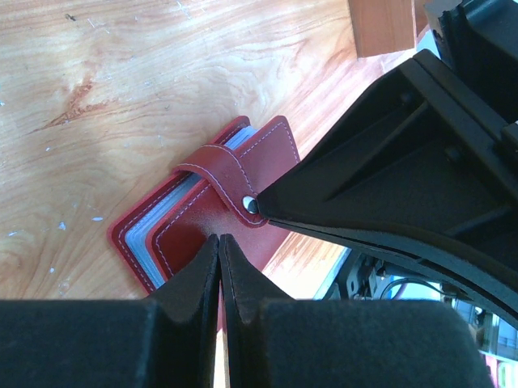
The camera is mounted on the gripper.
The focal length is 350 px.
what is distance of the round metal stud at column 248, row 201 to the camera
Reply in plain English.
Answer:
I'd estimate 158 mm.
what is distance of the red cover at column 236, row 171 to the camera
Reply in plain English.
Answer:
I'd estimate 155 mm.
what is distance of the strap at column 213, row 162 to the camera
Reply in plain English.
Answer:
I'd estimate 152 mm.
Is the closest approach of the TCP's axis to the red cover at column 236, row 171 within 40 mm? (Y/N)
Answer:
Y
